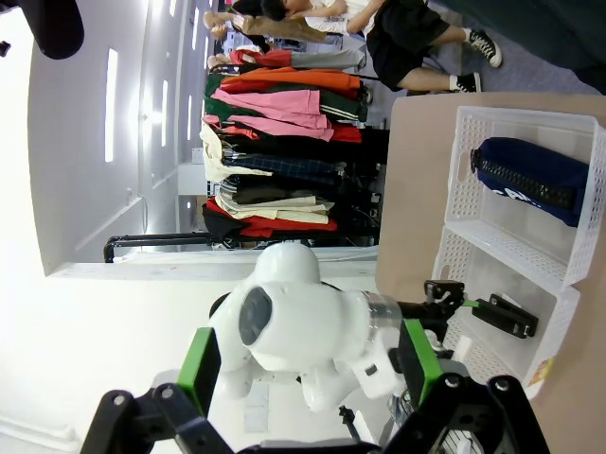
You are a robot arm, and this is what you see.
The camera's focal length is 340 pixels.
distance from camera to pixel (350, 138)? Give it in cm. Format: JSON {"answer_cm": 185.7}
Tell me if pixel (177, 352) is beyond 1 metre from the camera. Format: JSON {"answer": true}
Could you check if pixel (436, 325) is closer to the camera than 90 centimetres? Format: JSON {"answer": true}
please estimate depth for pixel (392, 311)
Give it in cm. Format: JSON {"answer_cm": 38.7}
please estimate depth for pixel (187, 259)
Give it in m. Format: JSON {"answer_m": 2.310}
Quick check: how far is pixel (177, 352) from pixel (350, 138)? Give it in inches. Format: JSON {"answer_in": 66.7}
